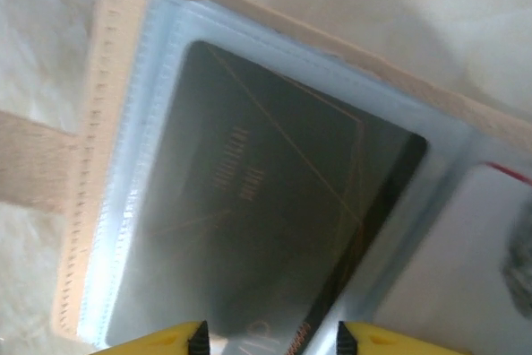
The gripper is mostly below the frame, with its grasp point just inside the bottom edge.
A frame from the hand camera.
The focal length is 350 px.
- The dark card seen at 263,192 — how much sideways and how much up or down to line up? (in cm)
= left 0.3; up 3.5
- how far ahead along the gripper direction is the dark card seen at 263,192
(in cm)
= 1.6
